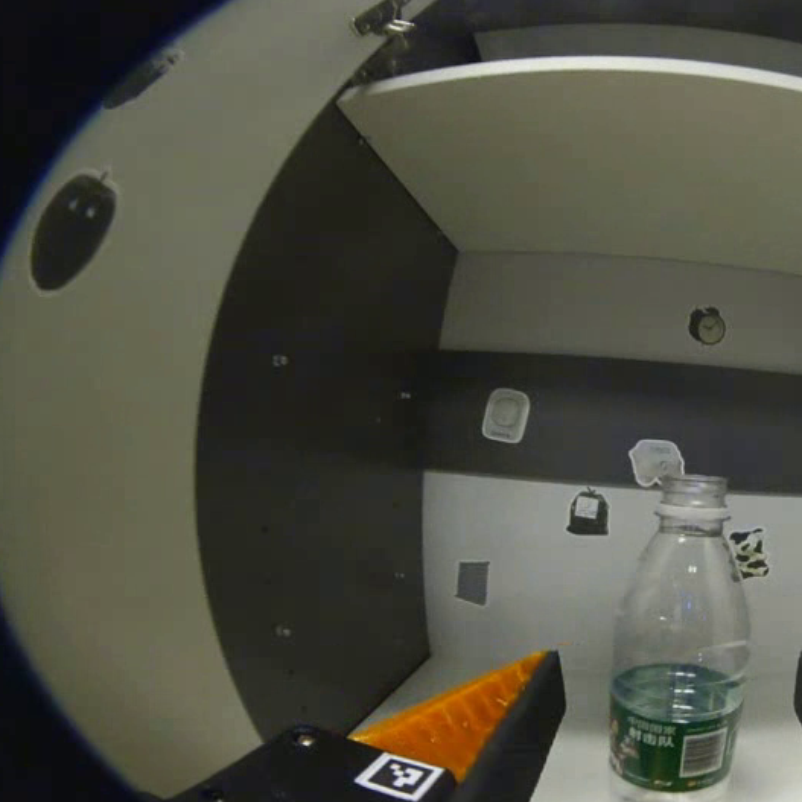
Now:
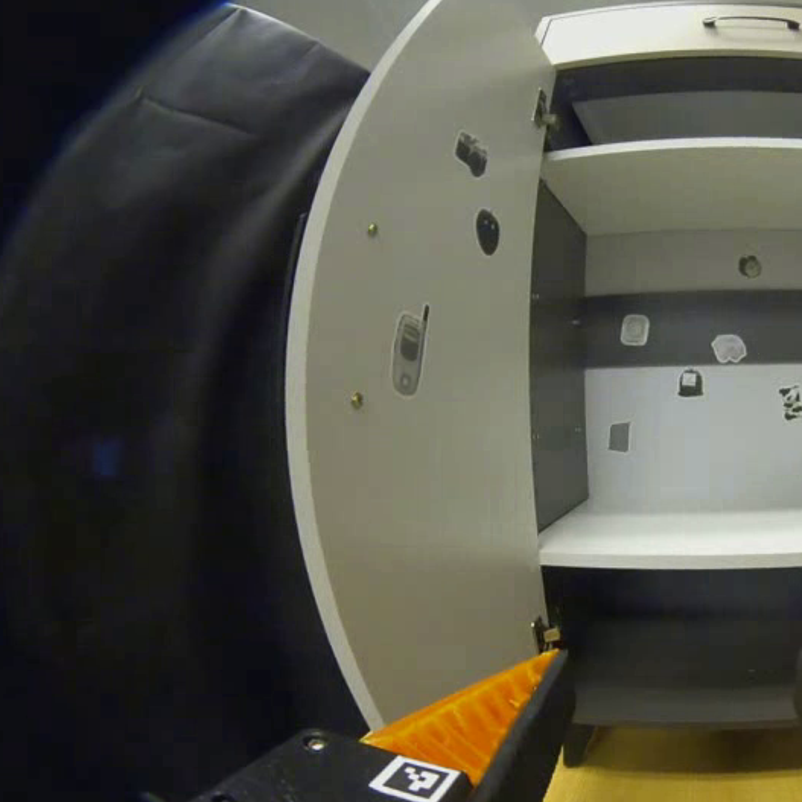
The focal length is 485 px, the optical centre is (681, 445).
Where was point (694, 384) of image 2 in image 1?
[594, 515]
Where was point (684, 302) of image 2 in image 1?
[593, 377]
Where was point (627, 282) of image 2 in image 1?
[509, 333]
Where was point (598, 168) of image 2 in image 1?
[467, 118]
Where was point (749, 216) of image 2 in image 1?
[721, 241]
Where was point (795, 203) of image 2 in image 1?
out of view
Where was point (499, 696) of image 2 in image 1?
on the gripper
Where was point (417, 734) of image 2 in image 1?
on the gripper
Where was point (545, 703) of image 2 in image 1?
on the gripper
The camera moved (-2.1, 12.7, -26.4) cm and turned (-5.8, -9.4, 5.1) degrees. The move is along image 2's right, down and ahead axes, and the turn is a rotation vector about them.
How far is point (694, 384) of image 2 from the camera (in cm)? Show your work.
In image 1: (594, 515)
Lens distortion: too large to triangulate
Depth ≈ 68.0 cm
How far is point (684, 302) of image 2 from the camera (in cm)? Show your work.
In image 1: (593, 377)
Lens distortion: too large to triangulate
Depth ≈ 67.5 cm
